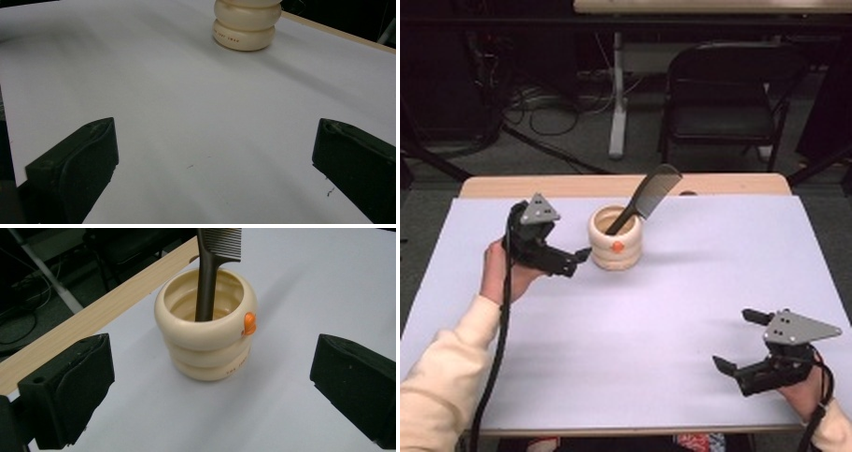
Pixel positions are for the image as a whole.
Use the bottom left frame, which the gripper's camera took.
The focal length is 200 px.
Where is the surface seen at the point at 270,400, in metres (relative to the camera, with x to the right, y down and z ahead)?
(0.080, 0.067, 0.225)

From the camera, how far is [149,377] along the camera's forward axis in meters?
0.26

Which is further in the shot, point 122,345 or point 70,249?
point 70,249

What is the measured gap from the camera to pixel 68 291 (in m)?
1.45

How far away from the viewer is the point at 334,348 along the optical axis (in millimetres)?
79

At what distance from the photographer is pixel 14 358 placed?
1.093 feet

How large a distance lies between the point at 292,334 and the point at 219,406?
14.0 centimetres

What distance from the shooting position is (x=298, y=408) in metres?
0.22

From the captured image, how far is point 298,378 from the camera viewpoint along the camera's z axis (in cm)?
23.6

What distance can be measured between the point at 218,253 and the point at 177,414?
0.18m

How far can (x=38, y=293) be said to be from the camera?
1502 mm

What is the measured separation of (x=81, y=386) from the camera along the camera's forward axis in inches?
2.78

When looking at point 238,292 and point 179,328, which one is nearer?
point 179,328

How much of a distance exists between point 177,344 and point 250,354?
111 millimetres

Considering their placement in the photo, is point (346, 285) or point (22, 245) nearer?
point (346, 285)

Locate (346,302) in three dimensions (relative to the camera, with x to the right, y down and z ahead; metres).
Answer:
(0.219, -0.056, 0.297)

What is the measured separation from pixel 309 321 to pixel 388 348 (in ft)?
0.31
